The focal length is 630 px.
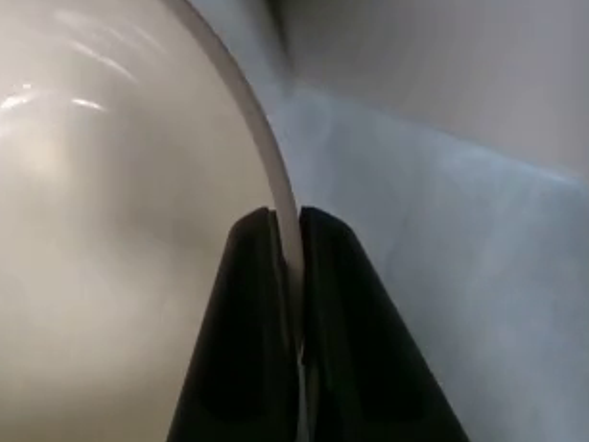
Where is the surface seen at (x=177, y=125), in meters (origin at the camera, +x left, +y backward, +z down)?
(0.029, -0.152, -0.023)

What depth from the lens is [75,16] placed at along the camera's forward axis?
0.480 feet

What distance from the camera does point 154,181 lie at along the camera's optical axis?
6.38 inches

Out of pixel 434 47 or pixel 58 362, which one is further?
pixel 434 47

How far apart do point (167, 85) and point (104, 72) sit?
0.019 metres

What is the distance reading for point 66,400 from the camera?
0.560 feet

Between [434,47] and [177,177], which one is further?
[434,47]

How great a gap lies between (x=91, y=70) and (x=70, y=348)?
7.7 cm

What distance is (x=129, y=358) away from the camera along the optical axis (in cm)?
17.0

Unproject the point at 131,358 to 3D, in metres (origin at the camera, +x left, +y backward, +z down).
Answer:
(0.045, -0.170, 0.038)

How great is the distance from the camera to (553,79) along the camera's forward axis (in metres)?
0.466

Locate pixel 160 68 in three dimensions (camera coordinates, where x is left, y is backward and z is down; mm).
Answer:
(32, -147, -36)

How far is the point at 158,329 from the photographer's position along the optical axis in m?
0.168

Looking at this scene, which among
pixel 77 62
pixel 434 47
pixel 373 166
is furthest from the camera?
pixel 373 166

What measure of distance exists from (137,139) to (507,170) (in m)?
0.519

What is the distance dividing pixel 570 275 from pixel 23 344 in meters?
0.550

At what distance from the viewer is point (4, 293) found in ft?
0.574

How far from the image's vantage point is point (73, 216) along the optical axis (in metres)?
0.169

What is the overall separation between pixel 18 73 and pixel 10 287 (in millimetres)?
60

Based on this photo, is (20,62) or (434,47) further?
(434,47)

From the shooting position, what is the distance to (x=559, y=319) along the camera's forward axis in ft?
1.999

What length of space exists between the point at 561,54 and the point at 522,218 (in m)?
0.197

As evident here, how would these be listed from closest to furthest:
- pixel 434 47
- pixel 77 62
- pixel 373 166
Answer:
1. pixel 77 62
2. pixel 434 47
3. pixel 373 166
